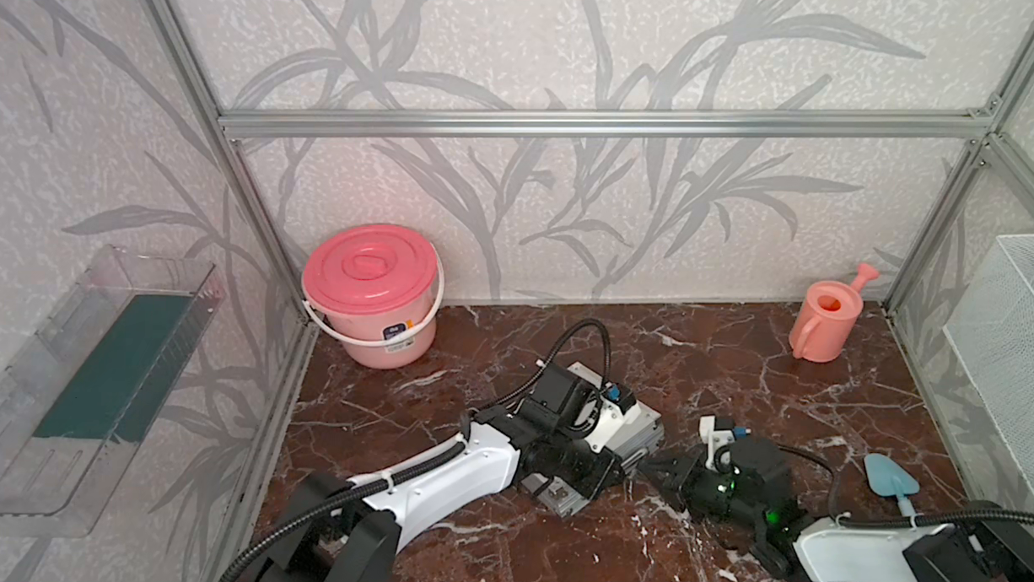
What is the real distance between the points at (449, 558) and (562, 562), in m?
0.164
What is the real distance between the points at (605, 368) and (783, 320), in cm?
55.0
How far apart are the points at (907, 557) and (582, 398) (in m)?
0.367
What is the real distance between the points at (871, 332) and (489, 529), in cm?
81.0
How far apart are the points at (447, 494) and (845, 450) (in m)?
0.732
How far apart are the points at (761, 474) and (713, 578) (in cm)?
26.5
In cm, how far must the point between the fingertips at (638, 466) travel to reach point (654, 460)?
3.0
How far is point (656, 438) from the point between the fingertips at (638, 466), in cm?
6.8
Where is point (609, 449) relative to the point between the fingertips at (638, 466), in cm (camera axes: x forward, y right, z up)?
-8.3, -4.7, 3.5
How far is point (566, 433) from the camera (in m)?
0.782
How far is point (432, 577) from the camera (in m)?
0.891
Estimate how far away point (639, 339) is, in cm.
118.1
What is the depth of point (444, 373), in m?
1.132
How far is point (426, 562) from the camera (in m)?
0.906
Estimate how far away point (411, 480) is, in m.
0.533
